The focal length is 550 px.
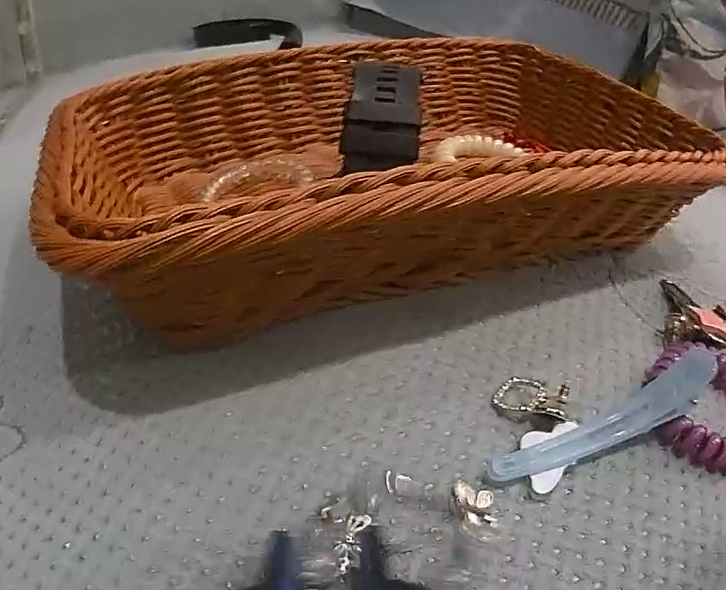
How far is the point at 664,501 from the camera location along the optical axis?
0.430ft

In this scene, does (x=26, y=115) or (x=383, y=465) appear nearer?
(x=383, y=465)

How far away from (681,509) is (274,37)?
940 millimetres

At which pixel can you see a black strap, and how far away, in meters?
[380, 118], 0.168 meters

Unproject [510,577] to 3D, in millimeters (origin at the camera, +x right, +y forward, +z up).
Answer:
(37, 113, -65)

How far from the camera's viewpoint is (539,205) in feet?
0.583

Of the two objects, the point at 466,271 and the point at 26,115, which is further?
the point at 26,115

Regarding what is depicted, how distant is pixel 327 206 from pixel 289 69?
18.7cm

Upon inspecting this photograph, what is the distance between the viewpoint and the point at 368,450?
0.144 m

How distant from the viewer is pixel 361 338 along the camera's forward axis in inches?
7.18

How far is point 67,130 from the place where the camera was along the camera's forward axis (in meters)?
0.191

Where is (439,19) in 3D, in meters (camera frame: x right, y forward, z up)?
(0.123, 0.786, 0.446)

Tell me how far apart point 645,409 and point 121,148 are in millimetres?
256

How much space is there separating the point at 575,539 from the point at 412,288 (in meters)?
0.108

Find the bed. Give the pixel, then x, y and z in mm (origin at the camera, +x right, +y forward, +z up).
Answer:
(66, 502), at (-82, 126, -54)

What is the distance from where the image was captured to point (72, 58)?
0.869 m

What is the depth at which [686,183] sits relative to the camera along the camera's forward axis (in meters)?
0.186

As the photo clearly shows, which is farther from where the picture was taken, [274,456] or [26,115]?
[26,115]

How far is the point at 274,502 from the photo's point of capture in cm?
13.0
